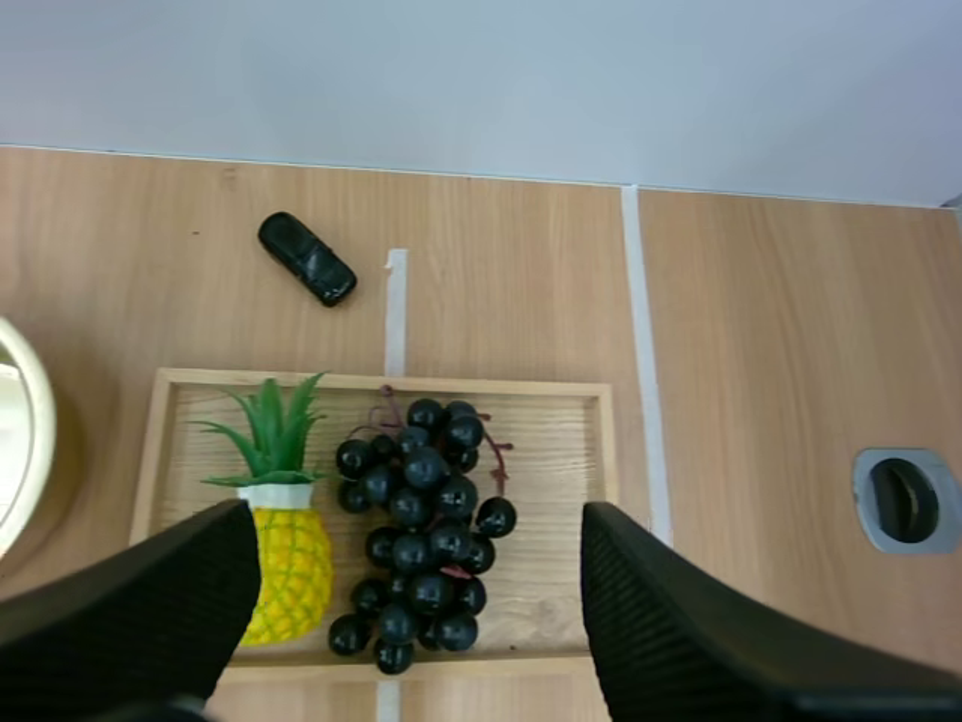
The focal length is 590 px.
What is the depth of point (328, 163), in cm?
39.2
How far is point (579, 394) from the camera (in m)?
0.35
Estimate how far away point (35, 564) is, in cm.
30.9
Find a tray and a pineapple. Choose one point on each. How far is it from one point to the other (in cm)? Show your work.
Tray: pixel (559, 424), depth ≈ 35.8 cm
Pineapple: pixel (292, 537), depth ≈ 27.4 cm
Offset in the image plane ≈ 14.4 cm
Depth offset = 35.8 - 27.4 = 8.4 cm
Total distance = sqrt(offset in the image plane^2 + depth offset^2) = sqrt(14.4^2 + 8.4^2) = 16.7 cm
